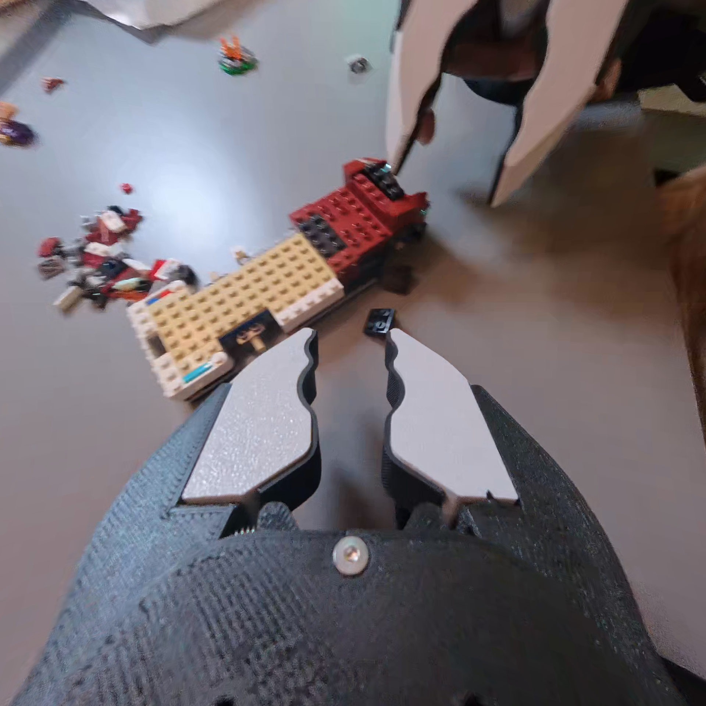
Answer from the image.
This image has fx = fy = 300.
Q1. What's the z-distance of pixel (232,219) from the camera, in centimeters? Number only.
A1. 21.3

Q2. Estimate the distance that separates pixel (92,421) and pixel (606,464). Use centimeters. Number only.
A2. 27.1

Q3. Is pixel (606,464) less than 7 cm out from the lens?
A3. no

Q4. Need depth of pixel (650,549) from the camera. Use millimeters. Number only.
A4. 131

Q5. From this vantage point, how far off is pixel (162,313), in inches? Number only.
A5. 6.6

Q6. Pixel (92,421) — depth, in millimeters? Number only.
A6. 167

